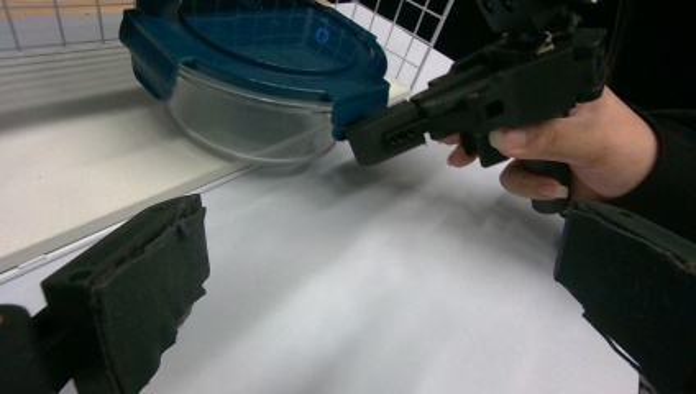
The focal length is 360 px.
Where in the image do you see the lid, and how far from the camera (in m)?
(265,40), 0.237 m

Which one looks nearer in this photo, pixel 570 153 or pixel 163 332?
pixel 163 332

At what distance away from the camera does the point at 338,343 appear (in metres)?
0.178

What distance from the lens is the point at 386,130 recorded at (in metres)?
0.195

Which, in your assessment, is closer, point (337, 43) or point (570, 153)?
point (570, 153)

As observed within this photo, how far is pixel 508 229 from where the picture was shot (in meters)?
0.286

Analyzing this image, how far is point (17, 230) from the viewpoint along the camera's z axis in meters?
0.155

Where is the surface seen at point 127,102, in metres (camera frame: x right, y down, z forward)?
(-0.146, -0.062, 0.233)

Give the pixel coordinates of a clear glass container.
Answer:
(238, 123)

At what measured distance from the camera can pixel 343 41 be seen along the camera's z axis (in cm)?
24.6

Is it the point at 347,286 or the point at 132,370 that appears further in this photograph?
the point at 347,286

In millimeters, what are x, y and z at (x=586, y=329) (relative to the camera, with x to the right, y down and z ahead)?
(159, 88, 235)

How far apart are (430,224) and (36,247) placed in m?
0.225

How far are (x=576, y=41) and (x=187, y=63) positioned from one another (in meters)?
0.191

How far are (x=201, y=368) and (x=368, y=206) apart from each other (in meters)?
0.146

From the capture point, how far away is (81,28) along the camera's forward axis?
0.279 meters

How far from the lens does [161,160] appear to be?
0.686 ft

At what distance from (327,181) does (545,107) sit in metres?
0.145

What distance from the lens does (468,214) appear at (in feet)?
0.933
